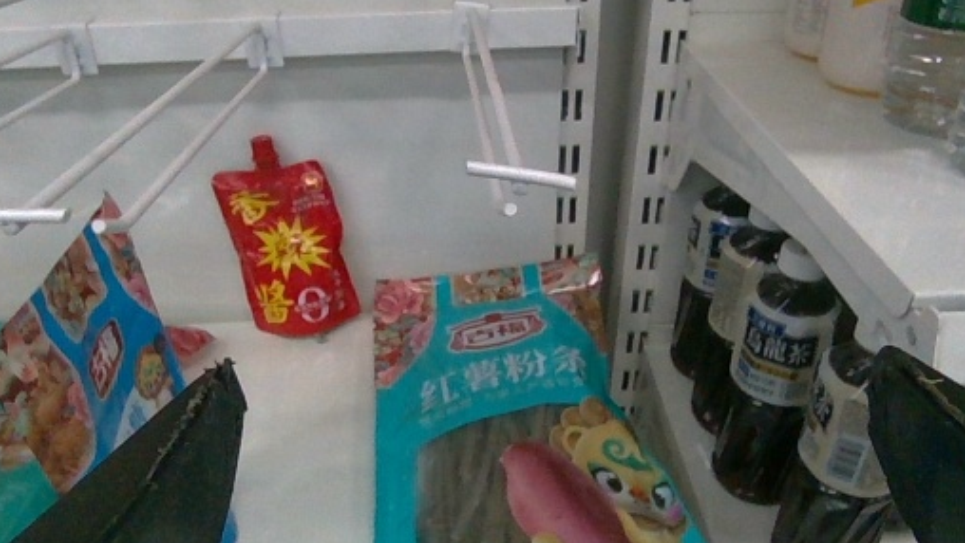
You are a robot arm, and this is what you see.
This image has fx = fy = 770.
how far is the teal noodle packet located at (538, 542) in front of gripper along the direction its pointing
205 millimeters forward.
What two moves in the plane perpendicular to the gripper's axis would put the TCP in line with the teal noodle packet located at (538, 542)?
24 millimeters right / 301 millimeters down.
